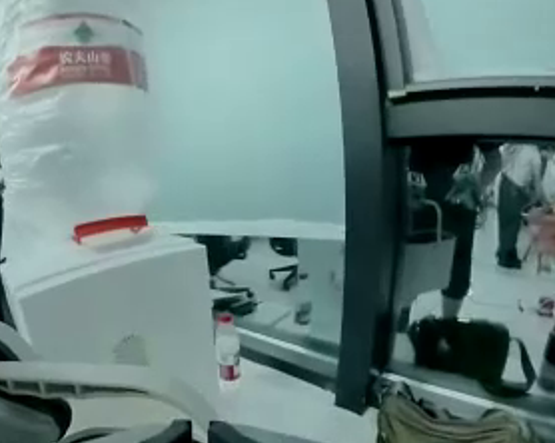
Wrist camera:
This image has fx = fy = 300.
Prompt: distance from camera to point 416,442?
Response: 17.2 in

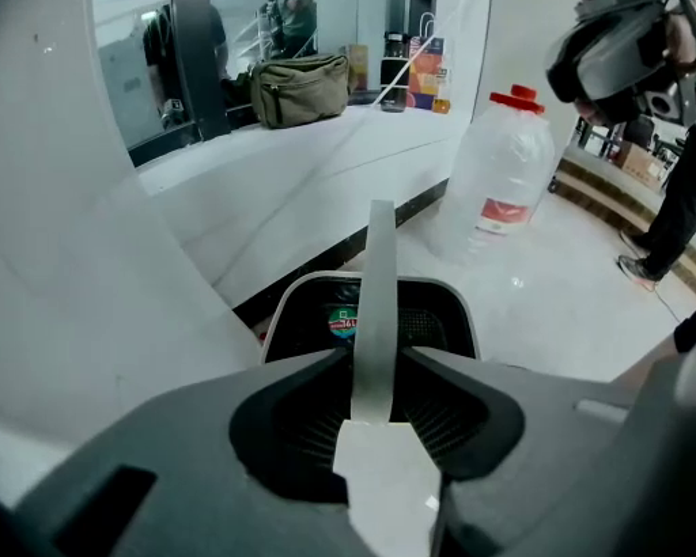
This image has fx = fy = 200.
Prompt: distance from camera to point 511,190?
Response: 14.2 in

